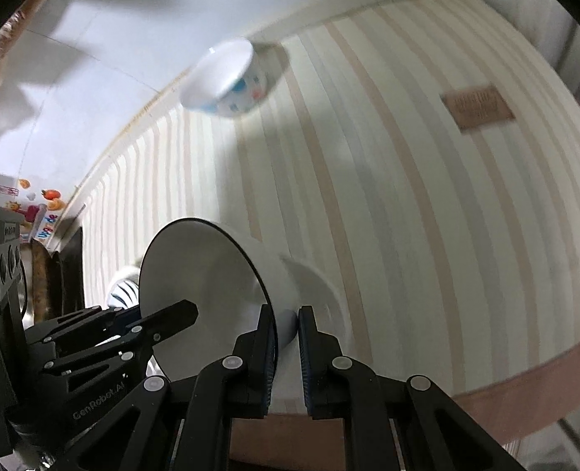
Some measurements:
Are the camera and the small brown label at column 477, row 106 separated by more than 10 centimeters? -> Yep
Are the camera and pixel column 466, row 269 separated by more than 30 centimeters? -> Nope
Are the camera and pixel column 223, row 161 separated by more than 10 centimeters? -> Yep
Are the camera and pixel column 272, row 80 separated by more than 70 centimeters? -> Nope
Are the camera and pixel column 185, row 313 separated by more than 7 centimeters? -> Yep
